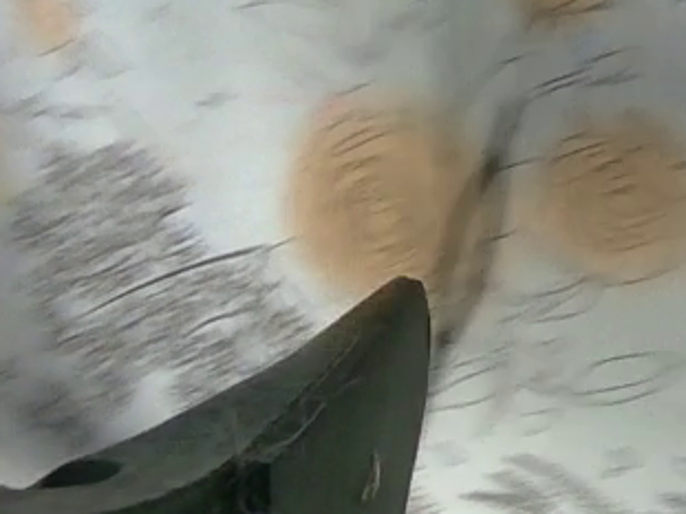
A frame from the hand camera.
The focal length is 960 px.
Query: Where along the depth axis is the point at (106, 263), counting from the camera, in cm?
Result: 21.0 centimeters
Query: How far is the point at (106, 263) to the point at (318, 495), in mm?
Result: 126 millimeters
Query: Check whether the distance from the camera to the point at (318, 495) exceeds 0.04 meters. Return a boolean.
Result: True
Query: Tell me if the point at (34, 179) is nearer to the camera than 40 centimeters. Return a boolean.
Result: True
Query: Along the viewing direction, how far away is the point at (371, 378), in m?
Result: 0.113 meters
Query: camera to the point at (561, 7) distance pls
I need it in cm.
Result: 14.3 centimeters
